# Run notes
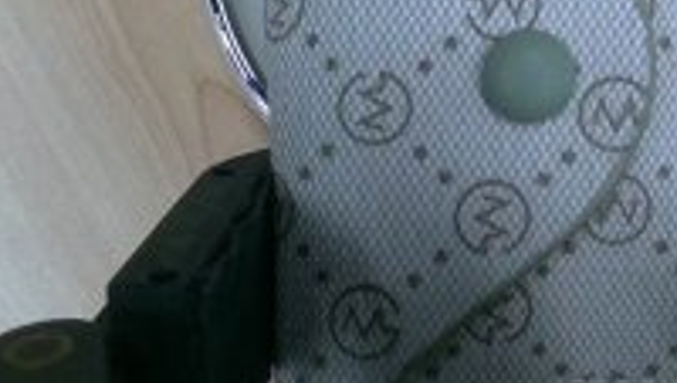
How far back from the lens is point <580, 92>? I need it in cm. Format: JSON {"estimate_cm": 7.8}
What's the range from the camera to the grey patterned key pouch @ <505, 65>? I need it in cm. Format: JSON {"estimate_cm": 7.9}
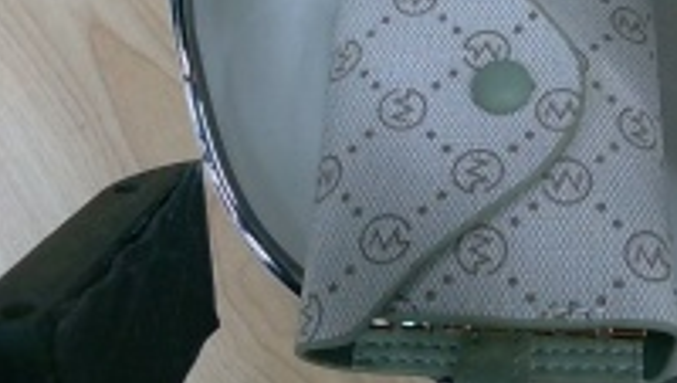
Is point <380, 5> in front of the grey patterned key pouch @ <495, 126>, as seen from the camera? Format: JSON {"estimate": false}
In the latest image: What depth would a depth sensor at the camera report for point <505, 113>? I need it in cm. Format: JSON {"estimate_cm": 10.8}
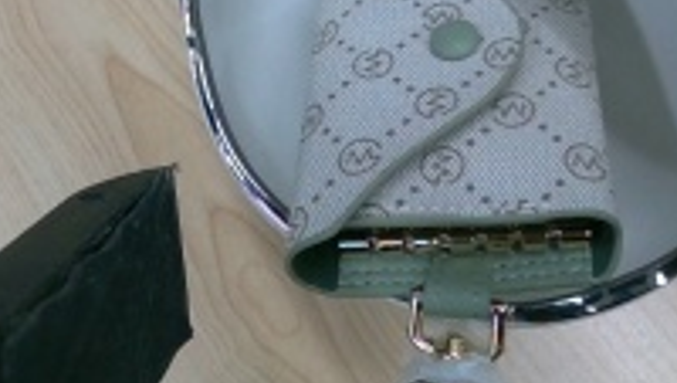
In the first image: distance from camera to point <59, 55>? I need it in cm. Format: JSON {"estimate_cm": 20.5}
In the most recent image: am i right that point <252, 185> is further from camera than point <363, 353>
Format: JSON {"estimate": false}
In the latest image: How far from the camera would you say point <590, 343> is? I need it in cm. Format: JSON {"estimate_cm": 22.3}
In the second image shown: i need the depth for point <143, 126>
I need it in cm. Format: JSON {"estimate_cm": 20.9}
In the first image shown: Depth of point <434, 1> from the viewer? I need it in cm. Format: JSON {"estimate_cm": 8.0}
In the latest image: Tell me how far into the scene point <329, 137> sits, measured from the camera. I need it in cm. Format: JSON {"estimate_cm": 14.5}
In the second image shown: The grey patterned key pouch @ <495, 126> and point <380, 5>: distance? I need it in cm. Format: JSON {"estimate_cm": 3.5}
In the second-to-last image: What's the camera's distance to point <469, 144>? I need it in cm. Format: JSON {"estimate_cm": 10.5}
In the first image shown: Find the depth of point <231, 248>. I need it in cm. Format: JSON {"estimate_cm": 7.7}
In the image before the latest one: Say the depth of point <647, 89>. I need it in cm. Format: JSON {"estimate_cm": 11.9}
